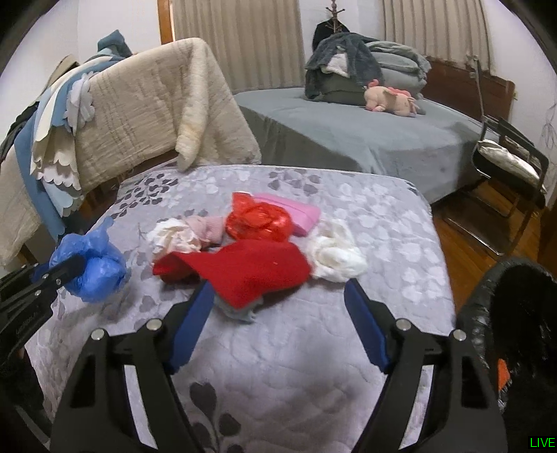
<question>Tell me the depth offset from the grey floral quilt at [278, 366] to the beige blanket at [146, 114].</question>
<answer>Something like 22.4 cm.</answer>
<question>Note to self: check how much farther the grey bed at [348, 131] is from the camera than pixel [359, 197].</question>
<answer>The gap is 31.7 cm.</answer>
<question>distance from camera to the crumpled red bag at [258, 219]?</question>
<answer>About 21.2 cm from the camera.</answer>
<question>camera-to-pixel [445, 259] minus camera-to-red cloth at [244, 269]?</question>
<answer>The gap is 60.5 cm.</answer>
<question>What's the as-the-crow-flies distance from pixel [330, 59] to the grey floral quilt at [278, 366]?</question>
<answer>They're about 144.1 cm apart.</answer>
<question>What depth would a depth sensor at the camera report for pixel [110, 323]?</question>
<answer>Maybe 16.4 cm.</answer>
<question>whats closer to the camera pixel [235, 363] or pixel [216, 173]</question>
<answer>I'd say pixel [235, 363].</answer>
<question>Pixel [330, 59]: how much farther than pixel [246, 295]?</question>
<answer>About 82.7 cm further away.</answer>
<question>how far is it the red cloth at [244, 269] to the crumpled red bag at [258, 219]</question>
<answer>Estimated: 7.6 cm.</answer>
